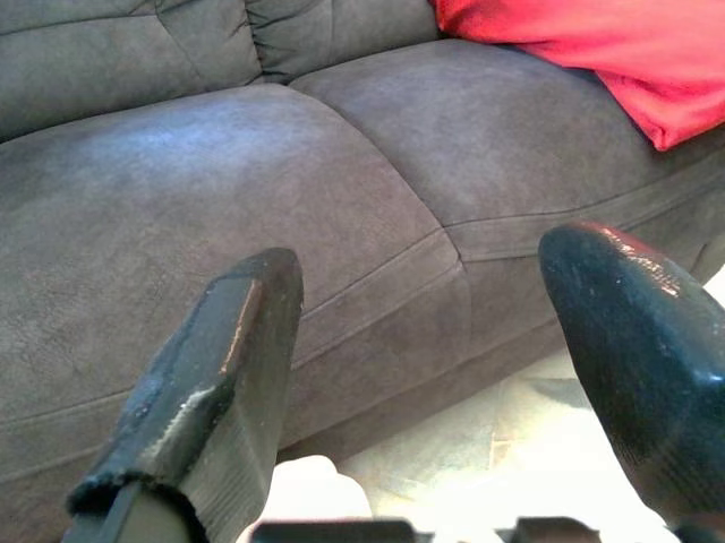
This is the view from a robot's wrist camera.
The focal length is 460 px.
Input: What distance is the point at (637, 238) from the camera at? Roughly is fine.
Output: 531mm.
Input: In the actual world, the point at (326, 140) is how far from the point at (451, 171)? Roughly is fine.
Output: 140mm.
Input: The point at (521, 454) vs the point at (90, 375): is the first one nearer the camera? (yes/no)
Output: No.
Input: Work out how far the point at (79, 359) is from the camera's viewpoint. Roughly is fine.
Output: 328mm.
